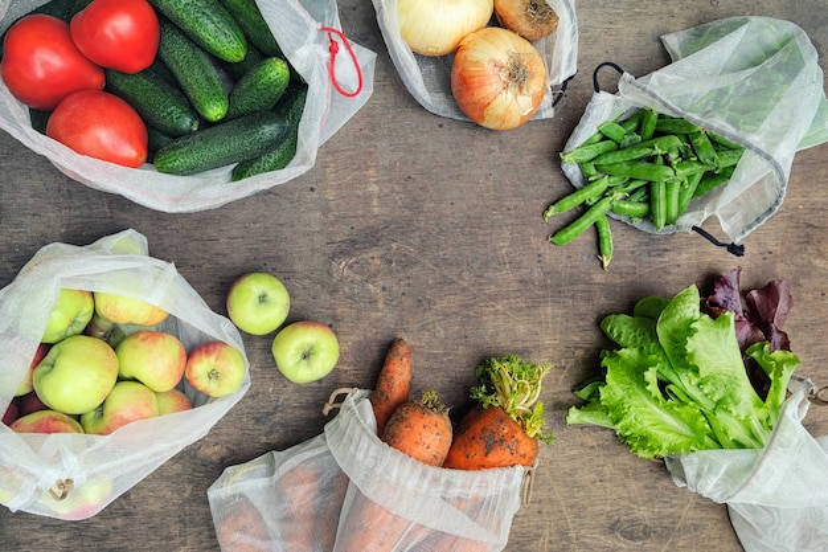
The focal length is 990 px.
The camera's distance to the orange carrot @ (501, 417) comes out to 89.3cm.
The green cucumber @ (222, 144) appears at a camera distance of 83.0cm.
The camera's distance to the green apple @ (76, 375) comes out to 80.0cm.
